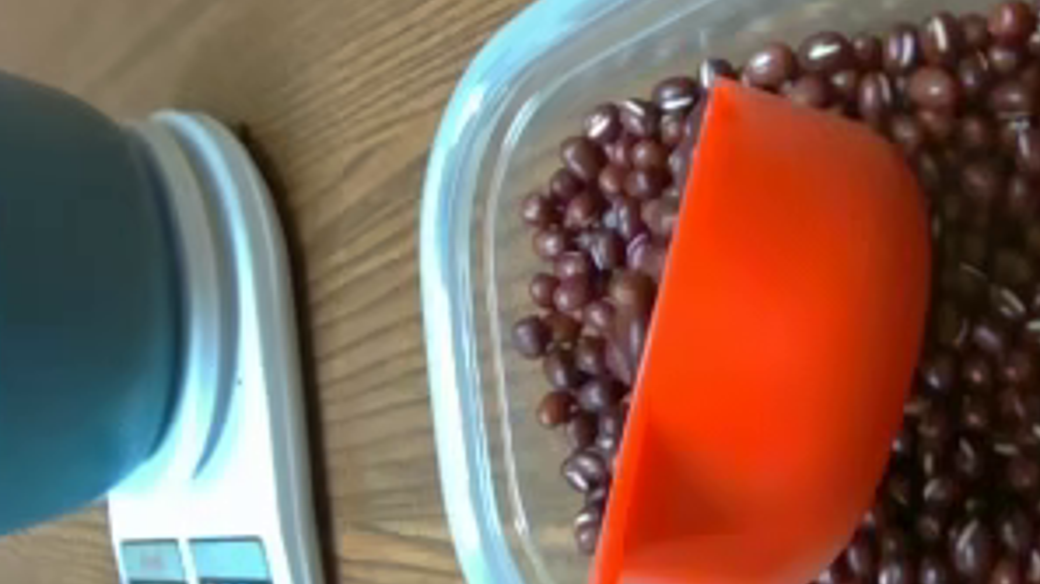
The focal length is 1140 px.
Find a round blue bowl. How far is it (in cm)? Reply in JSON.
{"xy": [19, 222], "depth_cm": 32.2}
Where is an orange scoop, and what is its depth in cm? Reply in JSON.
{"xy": [789, 305], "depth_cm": 11.5}
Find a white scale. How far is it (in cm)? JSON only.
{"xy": [215, 533], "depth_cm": 40.5}
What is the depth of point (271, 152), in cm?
41.0
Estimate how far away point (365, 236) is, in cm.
36.3
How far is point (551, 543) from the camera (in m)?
0.20
